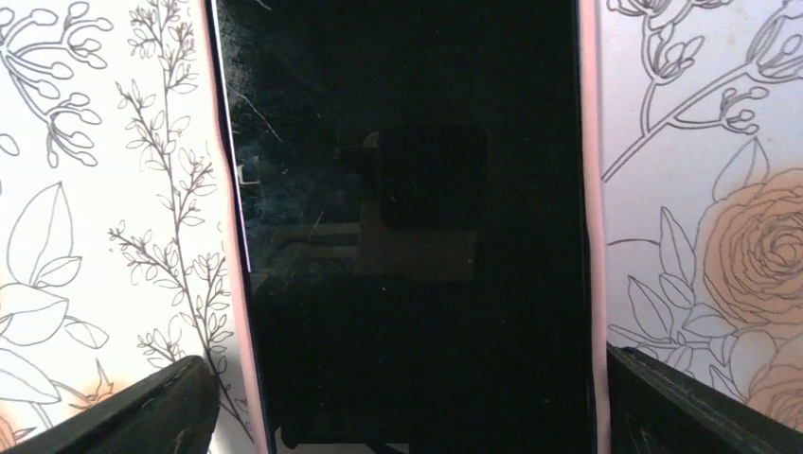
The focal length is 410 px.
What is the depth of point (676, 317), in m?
0.10
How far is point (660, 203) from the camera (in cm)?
9.2
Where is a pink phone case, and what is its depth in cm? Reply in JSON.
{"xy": [590, 190], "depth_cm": 9.1}
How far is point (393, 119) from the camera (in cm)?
8.8
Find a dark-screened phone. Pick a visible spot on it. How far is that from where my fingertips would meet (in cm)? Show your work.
Where the fingertips would meet: at (411, 375), depth ≈ 9.5 cm
Dark-screened phone: at (407, 190), depth ≈ 9.0 cm
Ahead = object depth − fingertip depth = 9.0 − 9.5 = -0.5 cm
Right of the fingertips ≈ -0.1 cm
Down from the fingertips ≈ -4.3 cm
Distance = √(ahead² + right² + down²) = √((-0.5)² + (-0.1)² + (-4.3)²) = 4.3 cm
